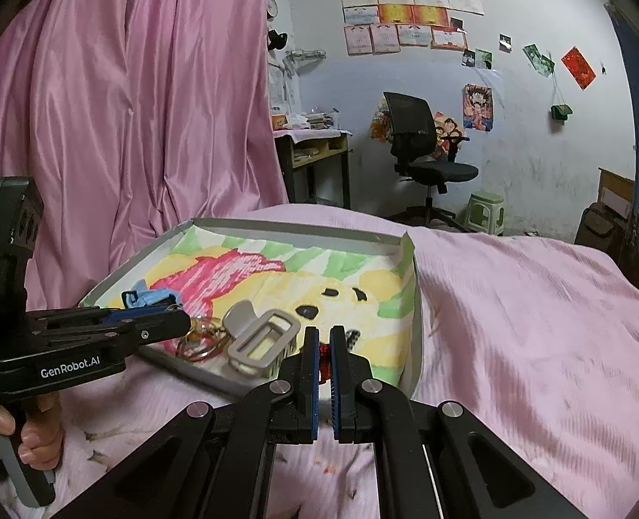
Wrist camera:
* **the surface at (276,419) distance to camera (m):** 0.066
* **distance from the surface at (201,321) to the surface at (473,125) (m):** 2.095
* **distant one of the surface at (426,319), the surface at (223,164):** surface at (223,164)
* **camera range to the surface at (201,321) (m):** 0.217
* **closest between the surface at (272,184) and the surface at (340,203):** surface at (272,184)
